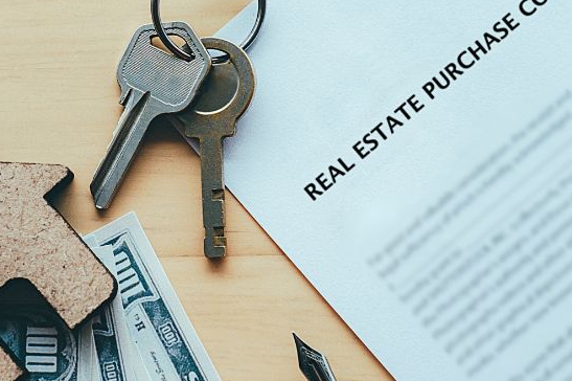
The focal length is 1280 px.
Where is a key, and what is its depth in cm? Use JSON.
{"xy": [216, 128], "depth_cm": 33.4}
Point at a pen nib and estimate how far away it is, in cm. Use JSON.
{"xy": [315, 368], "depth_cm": 32.3}
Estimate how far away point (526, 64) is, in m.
0.339
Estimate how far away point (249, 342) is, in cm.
33.1
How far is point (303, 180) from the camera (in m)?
0.337
